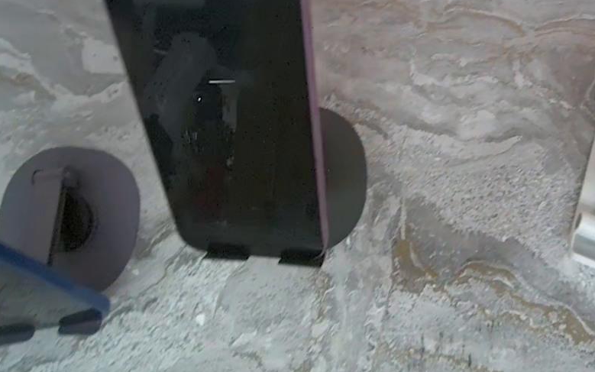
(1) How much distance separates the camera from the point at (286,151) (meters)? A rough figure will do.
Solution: 0.21 m
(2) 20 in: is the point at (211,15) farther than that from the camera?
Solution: No
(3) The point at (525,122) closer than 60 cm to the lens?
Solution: Yes
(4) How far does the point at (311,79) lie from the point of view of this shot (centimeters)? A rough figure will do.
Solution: 19 cm
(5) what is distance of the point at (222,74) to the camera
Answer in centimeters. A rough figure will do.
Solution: 20 cm
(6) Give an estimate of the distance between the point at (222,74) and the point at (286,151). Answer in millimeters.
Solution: 38 mm
